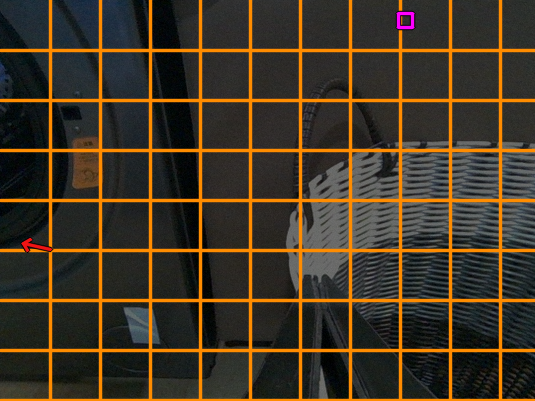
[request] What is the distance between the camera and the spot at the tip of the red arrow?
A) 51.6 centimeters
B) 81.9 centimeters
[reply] A
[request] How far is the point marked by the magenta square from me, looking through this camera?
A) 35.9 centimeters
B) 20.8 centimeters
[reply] A
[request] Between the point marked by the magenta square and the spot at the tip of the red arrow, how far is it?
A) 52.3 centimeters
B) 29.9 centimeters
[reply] A
